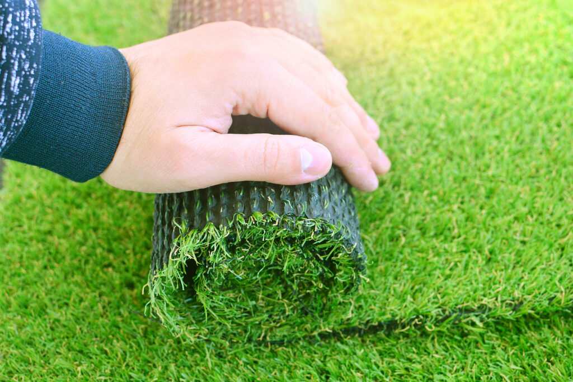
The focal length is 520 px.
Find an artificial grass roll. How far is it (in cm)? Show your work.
Location: (256, 259)
Edge pixels: (151, 275), (361, 244)
Size in the image = √((361 - 151)² + (275 - 244)²) = 212 px
Actual size ≈ 13.0 cm
Depth = focal length × actual size / size in the image = 520 × 13.0 / 212 = 31.9 cm
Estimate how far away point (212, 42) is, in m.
0.33
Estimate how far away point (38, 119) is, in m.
0.29
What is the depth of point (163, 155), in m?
0.30
